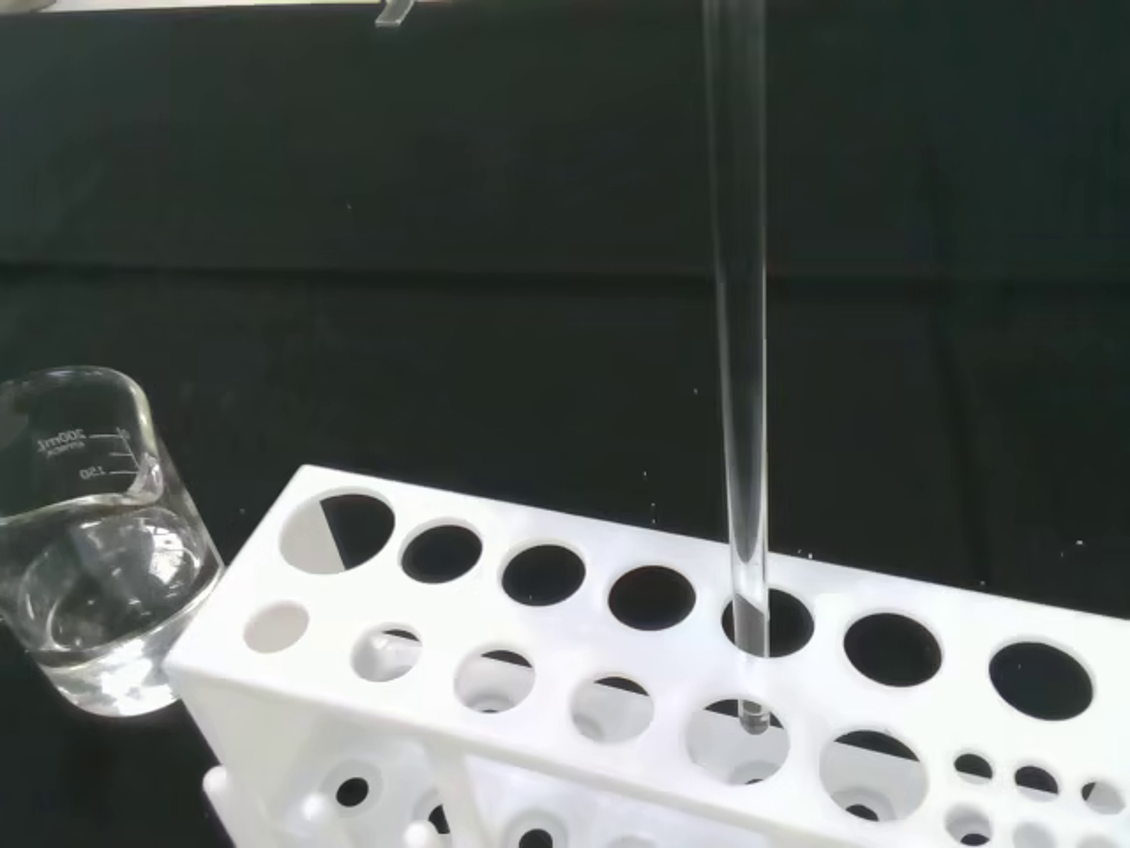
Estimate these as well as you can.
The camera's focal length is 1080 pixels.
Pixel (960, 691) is 9.0 centimeters above the table.
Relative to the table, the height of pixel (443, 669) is 9.1 centimeters.
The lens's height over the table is 30.5 centimeters.
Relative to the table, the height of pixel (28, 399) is 9.1 centimeters.
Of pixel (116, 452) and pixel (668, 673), pixel (116, 452) is lower.
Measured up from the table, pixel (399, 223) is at 0.0 centimeters.
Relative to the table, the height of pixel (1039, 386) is 0.0 centimeters.
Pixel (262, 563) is 9.0 centimeters above the table.
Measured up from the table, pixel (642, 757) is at 9.1 centimeters.
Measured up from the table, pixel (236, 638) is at 9.0 centimeters.
